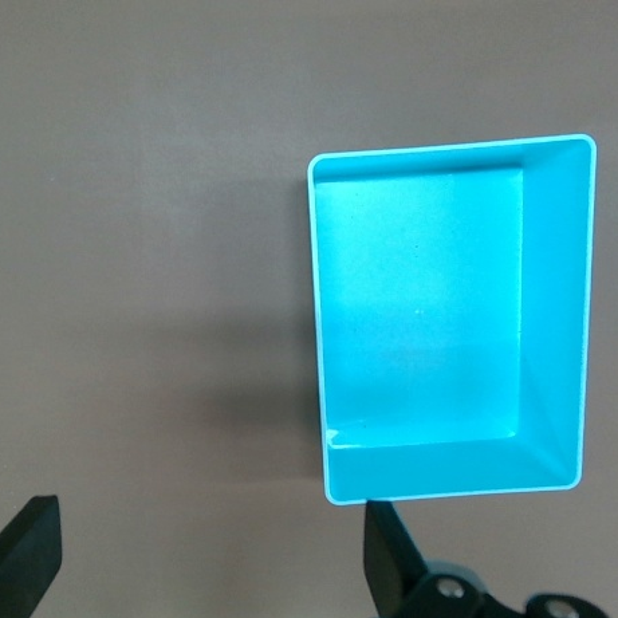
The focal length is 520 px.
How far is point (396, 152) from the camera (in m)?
0.428
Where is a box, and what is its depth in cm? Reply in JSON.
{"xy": [557, 309], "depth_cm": 49.5}
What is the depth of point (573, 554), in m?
0.603
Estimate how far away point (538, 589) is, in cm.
61.2
